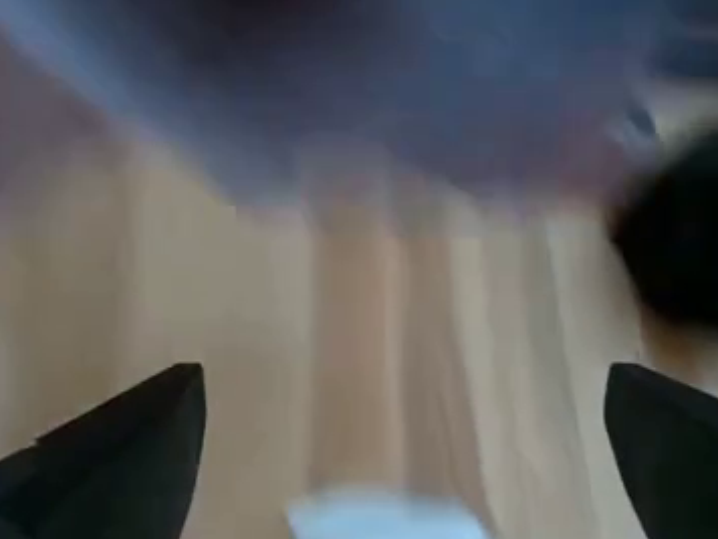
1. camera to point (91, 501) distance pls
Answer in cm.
6.7 cm
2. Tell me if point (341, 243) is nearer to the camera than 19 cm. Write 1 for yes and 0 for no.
0
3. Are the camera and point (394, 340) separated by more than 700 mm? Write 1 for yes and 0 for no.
0
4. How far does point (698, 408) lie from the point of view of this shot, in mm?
85 mm
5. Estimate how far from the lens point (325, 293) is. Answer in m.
0.328 m
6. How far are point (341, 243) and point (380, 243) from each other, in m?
0.021 m
